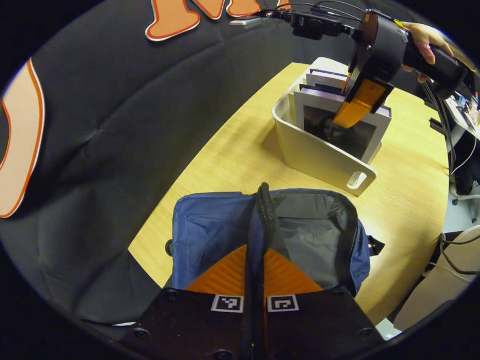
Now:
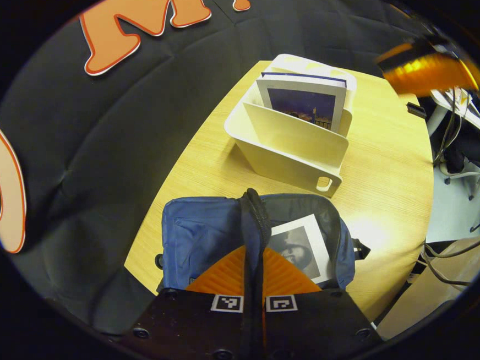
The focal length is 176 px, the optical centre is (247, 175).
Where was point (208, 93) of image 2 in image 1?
[245, 85]
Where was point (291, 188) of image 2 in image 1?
[316, 183]
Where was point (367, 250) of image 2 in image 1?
[381, 245]
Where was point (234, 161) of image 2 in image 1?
[264, 151]
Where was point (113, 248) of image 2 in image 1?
[121, 228]
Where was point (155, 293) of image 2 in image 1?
[159, 284]
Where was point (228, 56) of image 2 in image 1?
[267, 53]
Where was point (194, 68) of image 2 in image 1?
[237, 58]
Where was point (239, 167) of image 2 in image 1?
[268, 157]
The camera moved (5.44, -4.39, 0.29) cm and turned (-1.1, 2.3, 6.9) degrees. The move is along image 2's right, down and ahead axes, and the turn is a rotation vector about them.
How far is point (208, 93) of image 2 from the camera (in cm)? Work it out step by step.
In image 1: (245, 85)
Lens distortion: too large to triangulate
Estimated depth ~ 48.4 cm
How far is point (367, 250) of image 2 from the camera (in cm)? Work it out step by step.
In image 1: (381, 245)
Lens distortion: too large to triangulate
Estimated depth ~ 30.2 cm
